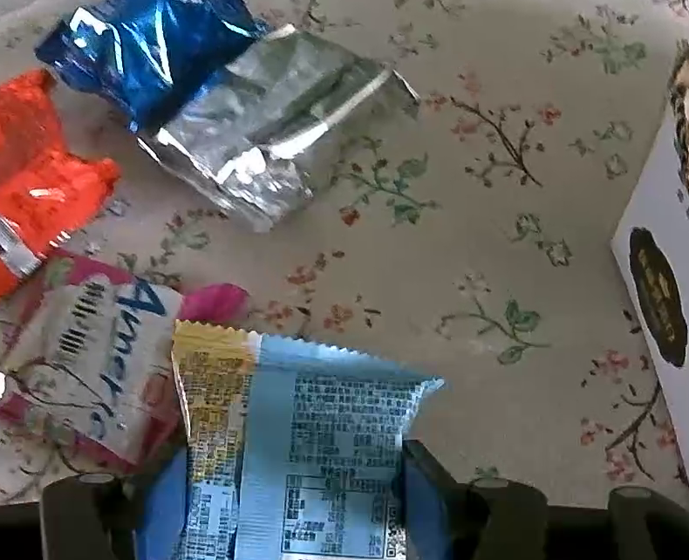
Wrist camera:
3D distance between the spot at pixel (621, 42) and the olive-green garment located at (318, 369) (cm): Not found.
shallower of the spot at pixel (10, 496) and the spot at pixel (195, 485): spot at pixel (195, 485)
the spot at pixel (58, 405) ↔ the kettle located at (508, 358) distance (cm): No kettle in this image.
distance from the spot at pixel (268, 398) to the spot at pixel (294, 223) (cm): 10.4
